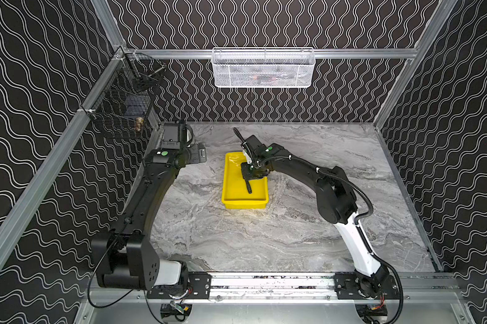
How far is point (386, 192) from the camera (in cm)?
98.2
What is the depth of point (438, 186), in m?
0.84
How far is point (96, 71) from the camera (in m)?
0.81
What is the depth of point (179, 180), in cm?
101.9
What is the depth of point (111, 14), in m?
0.84
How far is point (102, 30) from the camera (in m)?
0.85
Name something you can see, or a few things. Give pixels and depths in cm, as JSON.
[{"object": "aluminium back crossbar", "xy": [147, 54], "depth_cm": 93.8}, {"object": "aluminium base rail", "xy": [225, 287], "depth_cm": 77.2}, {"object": "aluminium left frame bar", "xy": [22, 197], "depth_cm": 53.3}]
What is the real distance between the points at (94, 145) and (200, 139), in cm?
46.5
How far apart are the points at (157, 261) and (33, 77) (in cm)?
53.3
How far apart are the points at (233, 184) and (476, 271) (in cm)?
83.5
